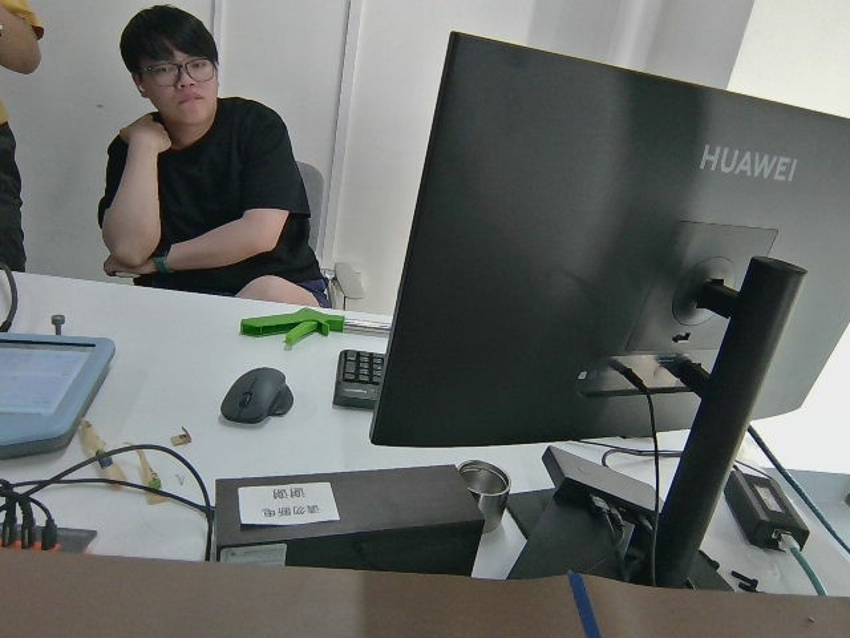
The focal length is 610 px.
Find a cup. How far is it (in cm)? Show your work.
Location: (488, 481)
Opposite edges: (478, 460), (501, 518)
Size in pixels = √((501 − 478)² + (518 − 460)²) = 62 px
Actual size ≈ 6.3 cm
Depth = focal length × actual size ÷ size in pixels = 610 × 6.3 ÷ 62 = 62.0 cm
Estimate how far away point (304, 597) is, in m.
0.39
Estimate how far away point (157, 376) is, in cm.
78.5
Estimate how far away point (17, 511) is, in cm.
53.4
